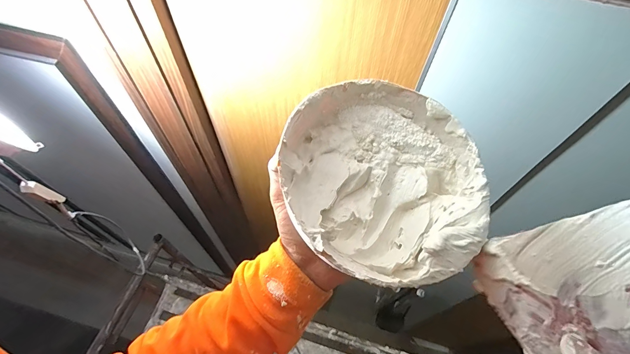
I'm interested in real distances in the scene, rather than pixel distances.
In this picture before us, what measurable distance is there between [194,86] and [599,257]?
31.04 inches

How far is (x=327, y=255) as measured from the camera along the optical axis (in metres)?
0.214

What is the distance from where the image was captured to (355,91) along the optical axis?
0.295 m

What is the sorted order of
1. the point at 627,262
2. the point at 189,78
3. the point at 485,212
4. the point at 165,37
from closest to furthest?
1. the point at 627,262
2. the point at 485,212
3. the point at 165,37
4. the point at 189,78

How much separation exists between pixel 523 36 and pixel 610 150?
42.4 centimetres

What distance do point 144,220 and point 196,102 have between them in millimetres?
866

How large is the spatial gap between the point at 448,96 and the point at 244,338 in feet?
1.941

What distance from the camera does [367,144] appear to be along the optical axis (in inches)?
11.62

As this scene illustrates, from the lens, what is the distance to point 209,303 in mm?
306

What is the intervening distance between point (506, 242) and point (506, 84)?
1.594 ft

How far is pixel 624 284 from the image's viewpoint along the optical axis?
16.8cm

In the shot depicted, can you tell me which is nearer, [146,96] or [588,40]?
[588,40]

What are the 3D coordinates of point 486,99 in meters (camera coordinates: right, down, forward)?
(0.341, -0.154, 0.630)

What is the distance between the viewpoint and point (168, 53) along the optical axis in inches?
26.71

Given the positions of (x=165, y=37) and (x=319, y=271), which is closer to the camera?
(x=319, y=271)

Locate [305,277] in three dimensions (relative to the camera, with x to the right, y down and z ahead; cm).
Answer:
(-0.8, 8.6, 27.0)

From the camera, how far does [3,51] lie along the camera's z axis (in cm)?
78.1

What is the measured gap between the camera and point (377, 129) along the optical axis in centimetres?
30.3

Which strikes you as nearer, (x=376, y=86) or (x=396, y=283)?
(x=396, y=283)

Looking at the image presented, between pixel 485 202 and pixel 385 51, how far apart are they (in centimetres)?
40.0

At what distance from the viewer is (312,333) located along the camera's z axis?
1226mm

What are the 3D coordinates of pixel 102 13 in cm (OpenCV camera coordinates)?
(-38.8, -29.9, 58.0)

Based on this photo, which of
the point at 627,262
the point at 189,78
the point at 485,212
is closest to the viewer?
the point at 627,262
